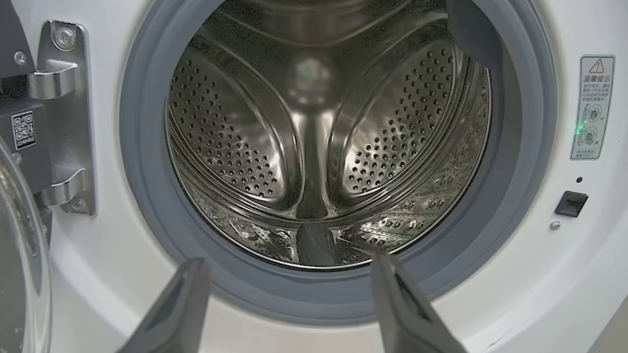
The spot at pixel (x=48, y=140) is at a depth of 25.1 cm.
Of the spot at pixel (x=440, y=228) and the spot at pixel (x=170, y=242), the one nearer the lens is the spot at pixel (x=170, y=242).
The actual distance between the spot at pixel (x=617, y=87) and the spot at pixel (x=71, y=15) is close to 36.8 cm.
Looking through the camera, the spot at pixel (x=392, y=20) is about 53.6 cm away.
Relative to the camera, the spot at pixel (x=617, y=87) sits at a depth of 30.0 cm.
From the look of it, the spot at pixel (x=82, y=71) is 26.3 cm from the camera.
From the lens, the spot at pixel (x=71, y=15) is about 25.0 cm away.
